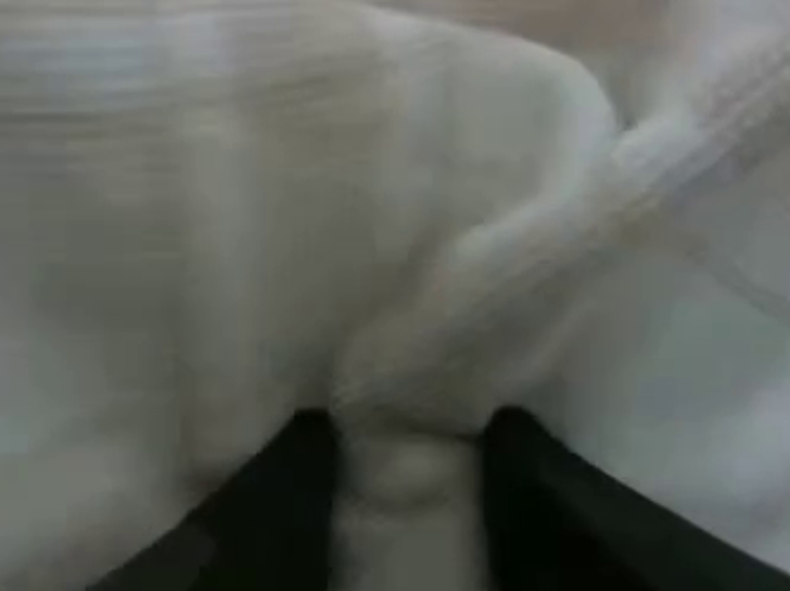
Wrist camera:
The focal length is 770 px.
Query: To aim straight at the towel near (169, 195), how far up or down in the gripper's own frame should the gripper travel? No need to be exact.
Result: 4 centimetres up
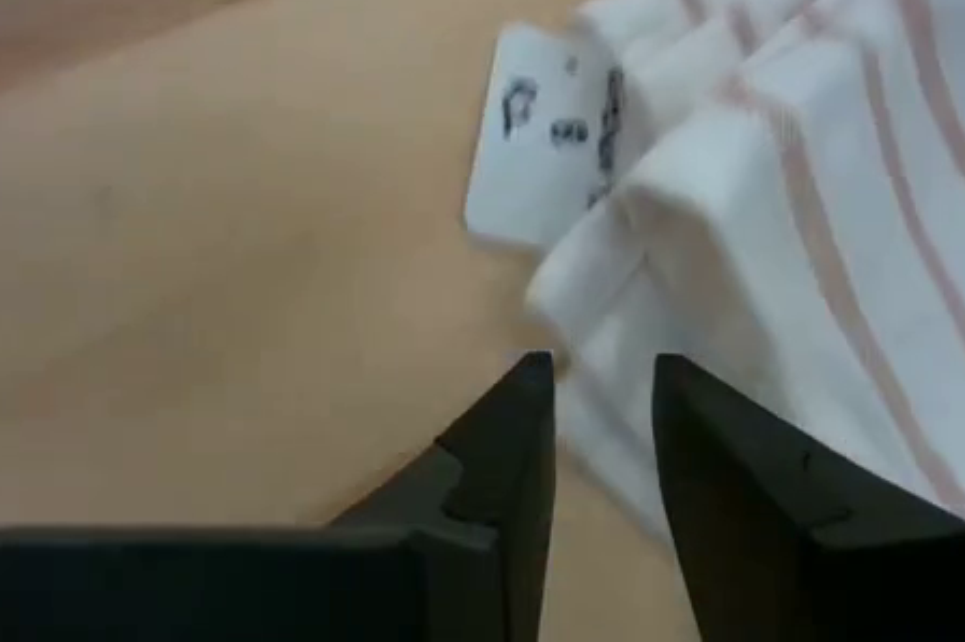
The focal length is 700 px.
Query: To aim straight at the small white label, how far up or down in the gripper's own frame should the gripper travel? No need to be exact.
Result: 3 centimetres up
